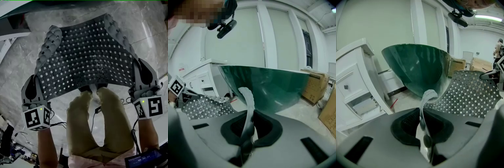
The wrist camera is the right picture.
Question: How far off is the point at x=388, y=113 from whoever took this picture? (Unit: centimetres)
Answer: 40.4 cm

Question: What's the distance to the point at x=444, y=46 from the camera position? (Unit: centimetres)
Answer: 134.0 cm

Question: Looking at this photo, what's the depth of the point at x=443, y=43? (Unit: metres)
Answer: 1.318 m

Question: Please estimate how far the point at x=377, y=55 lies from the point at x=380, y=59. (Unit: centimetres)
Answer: 8.6 cm

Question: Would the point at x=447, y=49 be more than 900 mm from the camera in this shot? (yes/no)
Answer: yes

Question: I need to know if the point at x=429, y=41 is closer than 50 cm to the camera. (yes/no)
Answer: no

